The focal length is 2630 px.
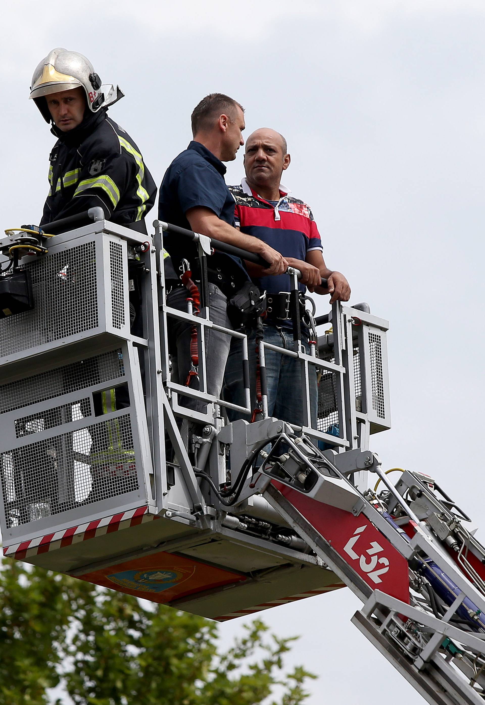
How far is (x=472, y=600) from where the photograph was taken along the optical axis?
1552 cm

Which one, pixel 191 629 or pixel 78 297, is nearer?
pixel 78 297

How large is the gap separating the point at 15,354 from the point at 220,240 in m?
1.91

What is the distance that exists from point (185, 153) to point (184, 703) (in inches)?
816

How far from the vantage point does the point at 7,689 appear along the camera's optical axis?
3894 centimetres

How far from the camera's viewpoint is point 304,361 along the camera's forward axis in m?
19.7

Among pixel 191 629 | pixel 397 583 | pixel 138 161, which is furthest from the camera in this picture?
pixel 191 629

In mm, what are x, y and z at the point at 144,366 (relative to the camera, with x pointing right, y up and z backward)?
(-653, -90, -17516)

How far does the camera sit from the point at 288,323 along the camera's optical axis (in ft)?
65.5

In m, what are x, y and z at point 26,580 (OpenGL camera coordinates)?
(-3.47, -3.68, -42.34)

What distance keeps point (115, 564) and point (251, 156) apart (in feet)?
14.1

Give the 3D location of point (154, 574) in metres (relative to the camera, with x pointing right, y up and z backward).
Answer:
(-0.65, -1.63, -19.27)

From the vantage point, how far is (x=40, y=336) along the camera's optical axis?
17.7 m

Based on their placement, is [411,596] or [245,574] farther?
[245,574]

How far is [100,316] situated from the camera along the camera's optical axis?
55.6ft

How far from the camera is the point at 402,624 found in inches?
613

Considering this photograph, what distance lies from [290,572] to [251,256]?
2393 mm

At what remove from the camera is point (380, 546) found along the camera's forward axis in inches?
638

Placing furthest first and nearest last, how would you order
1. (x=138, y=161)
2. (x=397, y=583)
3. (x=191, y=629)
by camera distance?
(x=191, y=629) > (x=138, y=161) > (x=397, y=583)

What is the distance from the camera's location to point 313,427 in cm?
1978

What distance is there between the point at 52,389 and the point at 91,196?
1352mm

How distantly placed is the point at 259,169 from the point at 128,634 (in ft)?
68.9

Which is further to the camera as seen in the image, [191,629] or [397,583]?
[191,629]
